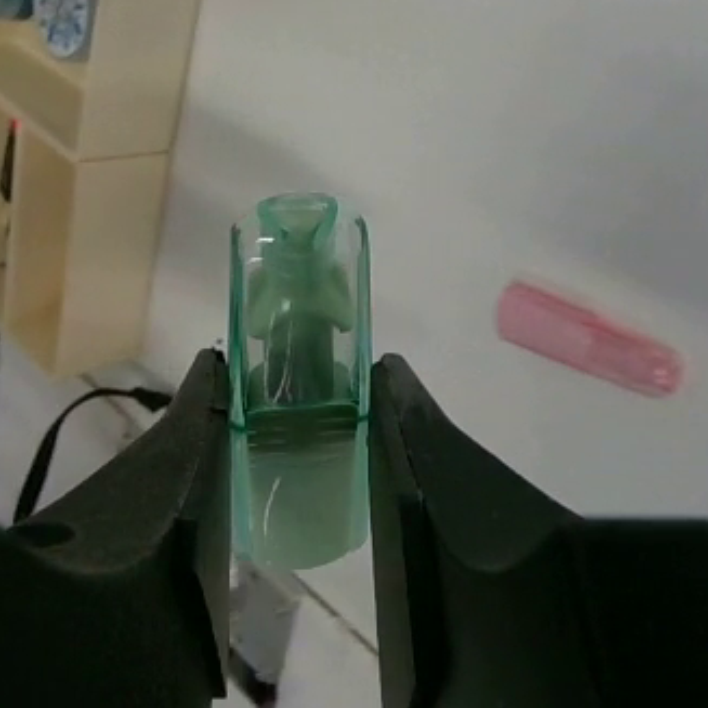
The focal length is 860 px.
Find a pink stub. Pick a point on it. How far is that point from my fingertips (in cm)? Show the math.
Where the fingertips would meet: pixel (307, 366), depth ≈ 14.9 cm
Pink stub: pixel (540, 323), depth ≈ 38.3 cm
Forward = object depth - fingertip depth = 38.3 - 14.9 = 23.4 cm
Right of the fingertips ≈ 10.0 cm
Down from the fingertips ≈ 1.5 cm
Straight-line distance = sqrt(forward^2 + right^2 + down^2) = sqrt(23.4^2 + 10.0^2 + 1.5^2) = 25.5 cm
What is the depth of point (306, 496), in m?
0.14
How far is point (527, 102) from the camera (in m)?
0.38
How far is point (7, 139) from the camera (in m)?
0.72
